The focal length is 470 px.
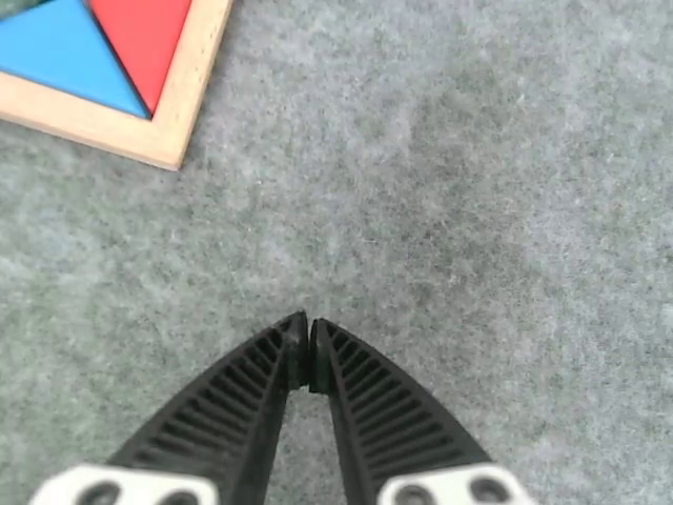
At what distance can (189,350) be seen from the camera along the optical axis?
0.130 m

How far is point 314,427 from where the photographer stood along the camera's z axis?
0.449ft

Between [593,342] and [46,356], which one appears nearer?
[46,356]

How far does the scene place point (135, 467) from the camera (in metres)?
0.075

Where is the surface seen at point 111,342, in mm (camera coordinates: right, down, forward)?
(-62, 24, 125)

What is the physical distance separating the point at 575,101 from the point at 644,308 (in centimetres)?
8.0

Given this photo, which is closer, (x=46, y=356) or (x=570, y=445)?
(x=46, y=356)

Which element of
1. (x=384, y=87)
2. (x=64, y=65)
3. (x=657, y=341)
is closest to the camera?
(x=64, y=65)

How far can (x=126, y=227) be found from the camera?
12.8 cm

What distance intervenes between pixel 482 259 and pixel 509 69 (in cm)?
6.8

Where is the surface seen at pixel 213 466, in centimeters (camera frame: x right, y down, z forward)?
(-2.2, 3.5, 7.8)

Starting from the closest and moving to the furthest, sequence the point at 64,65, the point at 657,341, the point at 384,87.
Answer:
the point at 64,65 < the point at 384,87 < the point at 657,341

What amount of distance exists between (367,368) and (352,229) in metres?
0.051

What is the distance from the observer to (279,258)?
0.139 meters

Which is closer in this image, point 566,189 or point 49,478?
point 49,478

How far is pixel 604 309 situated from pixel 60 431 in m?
0.173

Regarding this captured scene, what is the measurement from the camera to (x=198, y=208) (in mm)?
134

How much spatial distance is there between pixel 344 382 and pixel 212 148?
78mm

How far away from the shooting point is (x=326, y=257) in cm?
14.3

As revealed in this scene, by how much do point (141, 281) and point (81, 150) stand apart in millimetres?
38

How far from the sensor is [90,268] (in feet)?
0.411

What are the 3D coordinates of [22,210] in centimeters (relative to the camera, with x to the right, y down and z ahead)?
(-8.3, -1.1, 12.2)

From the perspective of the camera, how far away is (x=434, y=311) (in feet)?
0.498
